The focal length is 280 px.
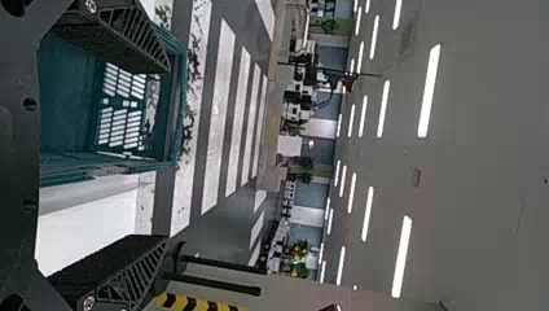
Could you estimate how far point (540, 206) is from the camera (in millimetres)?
1851

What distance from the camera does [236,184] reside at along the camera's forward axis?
475.3 cm

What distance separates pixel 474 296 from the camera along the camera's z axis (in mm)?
2376

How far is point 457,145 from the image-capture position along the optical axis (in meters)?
2.99

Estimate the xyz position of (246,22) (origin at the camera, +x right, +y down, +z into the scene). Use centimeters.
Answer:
(-40.7, -191.6, 407.3)

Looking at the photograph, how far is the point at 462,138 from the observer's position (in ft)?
9.56

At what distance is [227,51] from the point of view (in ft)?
11.14

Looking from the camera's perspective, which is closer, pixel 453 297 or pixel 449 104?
pixel 453 297

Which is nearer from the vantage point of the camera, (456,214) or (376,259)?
(456,214)

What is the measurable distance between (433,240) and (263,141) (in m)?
4.44

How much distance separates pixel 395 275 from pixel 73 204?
457.9 cm

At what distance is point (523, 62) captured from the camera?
2.21 metres

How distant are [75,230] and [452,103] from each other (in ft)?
12.29

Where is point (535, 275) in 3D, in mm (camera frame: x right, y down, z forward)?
(1701, 791, 1822)

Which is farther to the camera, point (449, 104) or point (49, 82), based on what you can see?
point (449, 104)

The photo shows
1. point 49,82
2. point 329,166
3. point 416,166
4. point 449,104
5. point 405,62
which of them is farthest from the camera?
point 329,166

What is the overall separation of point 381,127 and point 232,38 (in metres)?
4.10

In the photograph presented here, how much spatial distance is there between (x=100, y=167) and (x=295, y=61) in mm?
7816

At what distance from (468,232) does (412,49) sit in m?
3.56

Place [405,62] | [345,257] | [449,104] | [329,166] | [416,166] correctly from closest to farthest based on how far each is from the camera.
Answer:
[449,104] < [416,166] < [405,62] < [345,257] < [329,166]

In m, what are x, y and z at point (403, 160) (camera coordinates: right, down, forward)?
(2.137, 0.097, 4.652)

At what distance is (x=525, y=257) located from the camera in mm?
1920

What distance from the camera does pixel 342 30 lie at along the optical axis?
46.729 feet
